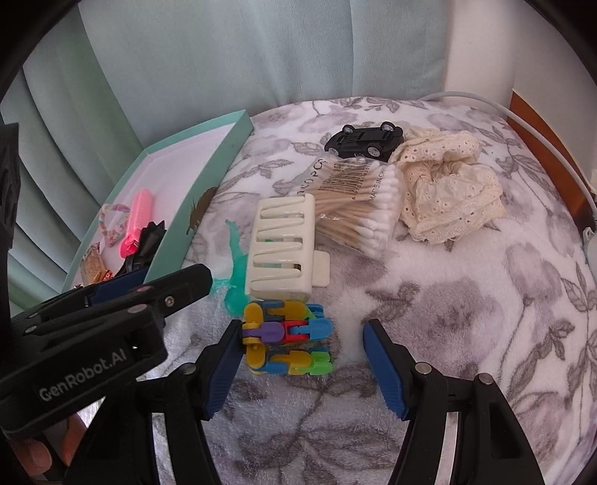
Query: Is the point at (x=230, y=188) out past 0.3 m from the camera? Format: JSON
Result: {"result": false}
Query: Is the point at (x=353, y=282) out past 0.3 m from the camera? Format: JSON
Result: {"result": false}
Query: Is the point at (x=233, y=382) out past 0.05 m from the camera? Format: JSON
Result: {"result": true}
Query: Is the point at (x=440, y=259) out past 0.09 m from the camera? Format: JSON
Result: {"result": true}
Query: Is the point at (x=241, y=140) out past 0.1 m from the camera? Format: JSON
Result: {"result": true}
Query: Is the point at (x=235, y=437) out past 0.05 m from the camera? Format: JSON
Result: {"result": true}
